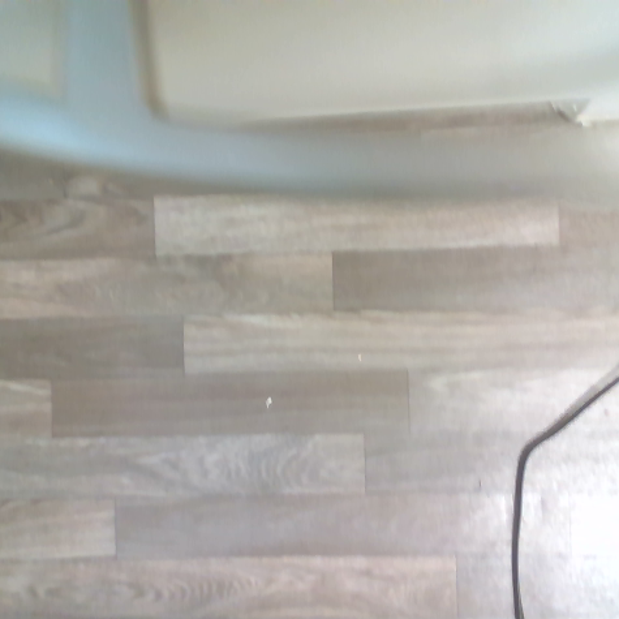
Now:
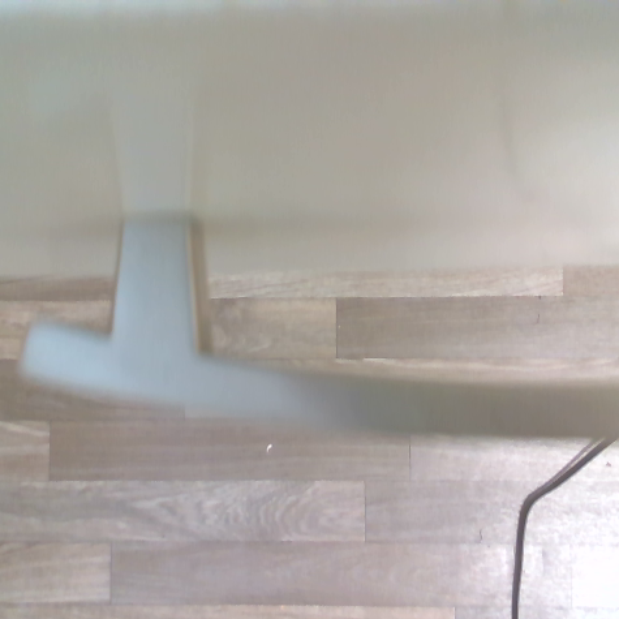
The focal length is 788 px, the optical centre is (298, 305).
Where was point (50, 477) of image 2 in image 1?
[53, 435]
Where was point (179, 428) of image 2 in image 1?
[179, 384]
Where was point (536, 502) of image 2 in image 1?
[534, 450]
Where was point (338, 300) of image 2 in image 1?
[334, 254]
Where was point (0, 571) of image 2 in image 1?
[6, 528]
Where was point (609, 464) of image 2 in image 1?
[606, 412]
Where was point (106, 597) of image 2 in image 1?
[111, 552]
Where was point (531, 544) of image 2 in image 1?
[529, 492]
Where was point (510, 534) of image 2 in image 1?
[508, 483]
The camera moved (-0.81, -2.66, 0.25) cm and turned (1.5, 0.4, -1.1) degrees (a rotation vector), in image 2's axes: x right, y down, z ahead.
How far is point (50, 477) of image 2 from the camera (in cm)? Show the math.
In image 1: (53, 435)
Lens distortion: small
Without the rotation = (53, 435) rotated by (-1.5, -0.4, 1.1) degrees = (43, 452)
Parallax in y = 452 - 477 = -25 px
Pixels from centre = 452 - 305 = 147 px
Depth = (focal length · move down - pixels from centre · move ahead) / parallax = (788 · (-2.66) - 147 · 0.25) / (-25) = (-2096.08 - 36.75) / (-25) = -2132.83 / (-25) = 85.3 cm
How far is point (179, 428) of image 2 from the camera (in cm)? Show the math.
In image 1: (179, 384)
Lens distortion: small
Without the rotation = (179, 384) rotated by (-1.5, -0.4, 1.1) degrees = (171, 403)
Parallax in y = 403 - 428 = -25 px
Pixels from centre = 403 - 305 = 98 px
Depth = (focal length · move down - pixels from centre · move ahead) / parallax = (788 · (-2.66) - 98 · 0.25) / (-25) = (-2096.08 - 24.5) / (-25) = -2120.58 / (-25) = 84.8 cm
